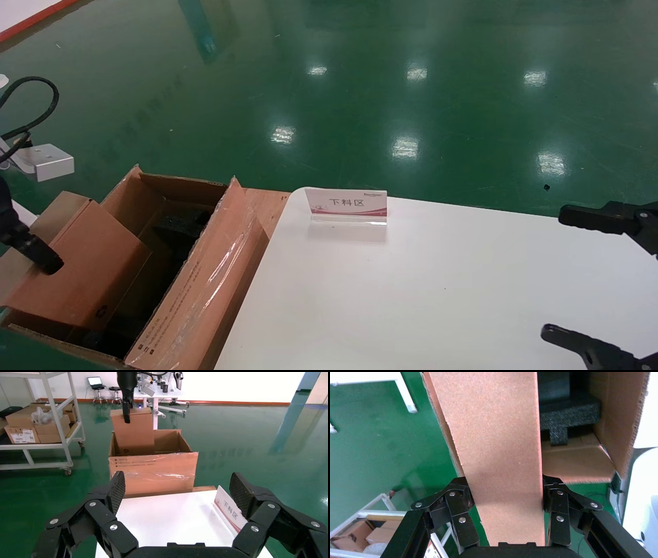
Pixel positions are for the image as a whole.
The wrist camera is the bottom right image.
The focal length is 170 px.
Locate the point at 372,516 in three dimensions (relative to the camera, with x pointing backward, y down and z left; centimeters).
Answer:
(-131.1, 38.4, 95.8)

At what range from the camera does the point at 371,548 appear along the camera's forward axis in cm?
108.4

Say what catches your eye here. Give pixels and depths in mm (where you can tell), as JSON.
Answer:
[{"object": "small box", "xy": [500, 449]}, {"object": "foam", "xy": [570, 414], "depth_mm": 347}]

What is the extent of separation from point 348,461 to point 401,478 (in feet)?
1.900

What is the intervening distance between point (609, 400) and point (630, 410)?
88mm

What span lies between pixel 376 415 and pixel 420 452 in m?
0.414

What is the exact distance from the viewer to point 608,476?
25.8 cm

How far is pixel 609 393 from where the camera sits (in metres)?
0.295

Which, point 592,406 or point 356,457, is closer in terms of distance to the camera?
point 592,406

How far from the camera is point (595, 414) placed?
0.336 metres

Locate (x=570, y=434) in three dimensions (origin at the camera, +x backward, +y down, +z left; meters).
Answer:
(-0.432, -0.085, -0.196)

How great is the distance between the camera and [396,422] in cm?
127.4

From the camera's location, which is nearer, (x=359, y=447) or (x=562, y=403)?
(x=562, y=403)

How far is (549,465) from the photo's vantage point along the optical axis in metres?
0.341

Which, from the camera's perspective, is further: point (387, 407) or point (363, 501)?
point (363, 501)

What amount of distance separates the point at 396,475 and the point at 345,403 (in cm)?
67.6

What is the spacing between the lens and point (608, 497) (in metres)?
1.121

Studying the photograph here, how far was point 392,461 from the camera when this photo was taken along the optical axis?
150.3 cm
